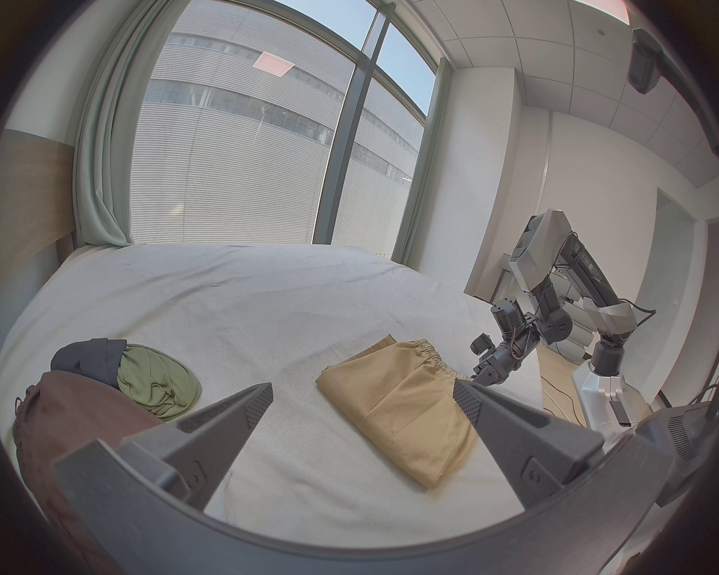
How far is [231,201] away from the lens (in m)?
0.996

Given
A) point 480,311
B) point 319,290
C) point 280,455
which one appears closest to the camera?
point 280,455

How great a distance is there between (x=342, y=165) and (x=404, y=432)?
1556 mm

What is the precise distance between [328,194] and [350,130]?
523 millimetres

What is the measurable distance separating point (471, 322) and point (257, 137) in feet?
5.022

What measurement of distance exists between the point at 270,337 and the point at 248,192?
3.633 feet

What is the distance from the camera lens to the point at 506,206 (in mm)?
1925

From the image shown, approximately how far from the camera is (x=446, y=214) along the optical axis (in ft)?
6.056

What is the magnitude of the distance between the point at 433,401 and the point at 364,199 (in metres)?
1.713

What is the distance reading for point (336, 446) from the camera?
0.693 ft

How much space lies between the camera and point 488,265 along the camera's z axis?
2151 mm

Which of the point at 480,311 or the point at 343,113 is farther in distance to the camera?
the point at 343,113

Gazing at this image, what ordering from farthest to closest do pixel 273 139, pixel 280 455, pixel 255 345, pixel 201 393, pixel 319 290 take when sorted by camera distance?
pixel 273 139
pixel 319 290
pixel 255 345
pixel 201 393
pixel 280 455

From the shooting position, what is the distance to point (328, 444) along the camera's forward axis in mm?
211

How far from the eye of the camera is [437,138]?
1695 mm

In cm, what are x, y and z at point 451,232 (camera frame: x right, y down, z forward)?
(95.6, -57.5, 184.9)

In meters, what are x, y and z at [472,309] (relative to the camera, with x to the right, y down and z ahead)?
(0.545, 0.101, 0.848)

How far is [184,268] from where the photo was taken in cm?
52.7

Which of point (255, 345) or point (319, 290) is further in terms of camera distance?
point (319, 290)

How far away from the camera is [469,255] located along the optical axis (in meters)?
1.790

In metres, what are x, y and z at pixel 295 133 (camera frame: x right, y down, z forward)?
(-0.436, -1.055, 1.075)

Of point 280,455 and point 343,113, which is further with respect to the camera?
point 343,113

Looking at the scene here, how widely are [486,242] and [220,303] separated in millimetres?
2254
